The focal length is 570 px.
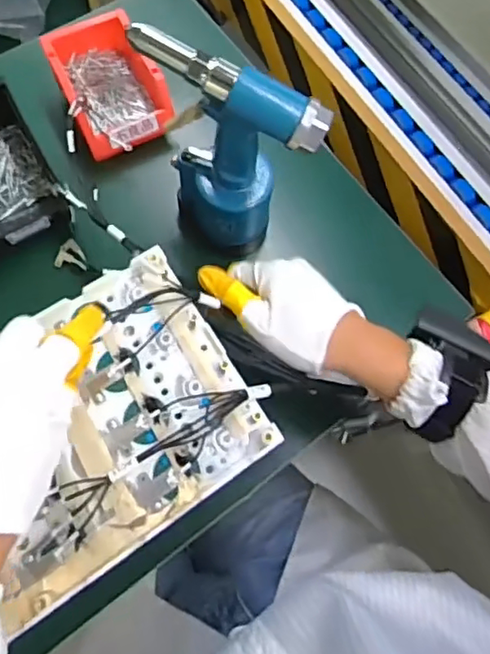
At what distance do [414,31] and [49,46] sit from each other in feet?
3.35

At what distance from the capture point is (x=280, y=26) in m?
0.72

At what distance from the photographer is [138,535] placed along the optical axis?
41.8 centimetres

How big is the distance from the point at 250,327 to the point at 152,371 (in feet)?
0.27

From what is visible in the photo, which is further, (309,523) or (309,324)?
(309,523)

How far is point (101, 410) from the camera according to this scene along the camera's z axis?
442 mm

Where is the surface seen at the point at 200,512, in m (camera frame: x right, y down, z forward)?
(-0.043, 0.159, 0.571)

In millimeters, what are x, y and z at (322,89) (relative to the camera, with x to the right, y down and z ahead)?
(102, -315, 706)

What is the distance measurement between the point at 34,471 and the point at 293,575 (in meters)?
0.35

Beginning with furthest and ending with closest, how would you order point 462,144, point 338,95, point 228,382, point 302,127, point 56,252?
point 462,144, point 338,95, point 56,252, point 228,382, point 302,127

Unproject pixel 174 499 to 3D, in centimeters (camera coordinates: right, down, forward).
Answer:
(-5.0, 11.2, 42.9)

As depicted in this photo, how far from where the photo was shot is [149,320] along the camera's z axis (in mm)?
464

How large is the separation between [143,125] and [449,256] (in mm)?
392

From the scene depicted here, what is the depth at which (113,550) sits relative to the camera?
1.373 feet

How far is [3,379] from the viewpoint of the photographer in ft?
1.07

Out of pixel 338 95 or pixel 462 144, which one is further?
pixel 462 144

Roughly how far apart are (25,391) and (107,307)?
0.477 ft

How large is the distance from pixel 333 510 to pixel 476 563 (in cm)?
83.0

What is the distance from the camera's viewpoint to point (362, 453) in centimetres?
149.7

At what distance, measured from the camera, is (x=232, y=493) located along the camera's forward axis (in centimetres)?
57.2

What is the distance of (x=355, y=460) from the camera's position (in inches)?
59.69

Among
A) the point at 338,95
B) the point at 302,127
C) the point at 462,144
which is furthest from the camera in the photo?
the point at 462,144

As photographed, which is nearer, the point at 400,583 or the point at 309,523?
the point at 400,583
